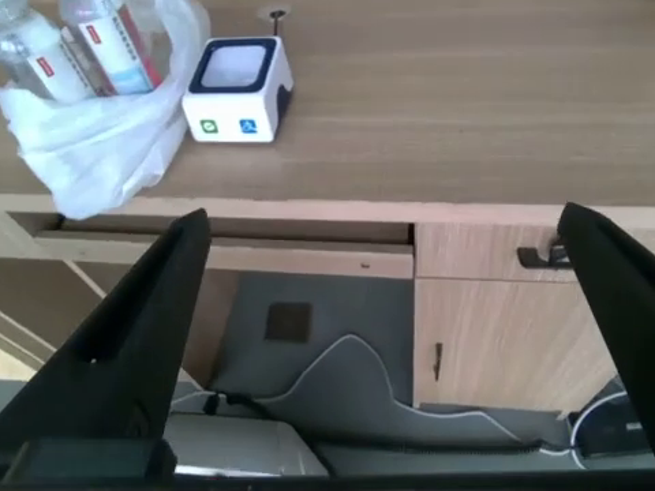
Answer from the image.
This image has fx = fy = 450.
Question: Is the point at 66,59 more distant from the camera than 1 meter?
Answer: nope

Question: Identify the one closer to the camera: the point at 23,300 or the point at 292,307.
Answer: the point at 23,300

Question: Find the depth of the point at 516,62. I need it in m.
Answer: roughly 0.539 meters

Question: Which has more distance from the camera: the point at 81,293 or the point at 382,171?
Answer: the point at 81,293

